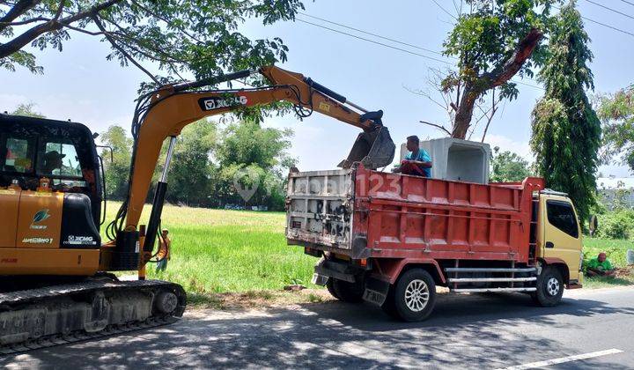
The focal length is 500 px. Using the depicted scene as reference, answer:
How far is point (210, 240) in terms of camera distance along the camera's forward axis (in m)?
19.2

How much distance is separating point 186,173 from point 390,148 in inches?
2338

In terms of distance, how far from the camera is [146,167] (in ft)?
24.9

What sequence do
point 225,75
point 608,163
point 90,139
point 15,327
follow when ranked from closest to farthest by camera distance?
point 15,327 < point 90,139 < point 225,75 < point 608,163

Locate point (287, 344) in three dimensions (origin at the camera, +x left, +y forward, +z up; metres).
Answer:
(0.40, 6.72, -2.14)

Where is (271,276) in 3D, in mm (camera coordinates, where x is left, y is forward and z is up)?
(1113, 12266, -2237)

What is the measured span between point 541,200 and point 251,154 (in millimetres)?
65798

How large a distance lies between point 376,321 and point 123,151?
59553 mm

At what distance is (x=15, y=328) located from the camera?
5.86m

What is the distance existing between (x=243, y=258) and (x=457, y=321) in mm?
7352

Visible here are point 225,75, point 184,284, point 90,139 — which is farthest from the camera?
point 184,284

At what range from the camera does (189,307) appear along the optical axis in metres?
8.70

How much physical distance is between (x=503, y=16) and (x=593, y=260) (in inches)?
338

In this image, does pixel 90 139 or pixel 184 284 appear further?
pixel 184 284

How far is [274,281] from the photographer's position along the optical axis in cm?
1170

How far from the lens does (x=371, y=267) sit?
8.22 meters

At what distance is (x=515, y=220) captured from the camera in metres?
9.62

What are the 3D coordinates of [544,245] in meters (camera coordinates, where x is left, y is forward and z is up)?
(-4.69, 10.30, -1.24)

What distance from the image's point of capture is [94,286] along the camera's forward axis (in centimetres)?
651

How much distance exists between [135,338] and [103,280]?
3.32 ft

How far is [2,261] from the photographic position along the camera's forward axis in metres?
6.03

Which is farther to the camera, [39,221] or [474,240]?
[474,240]
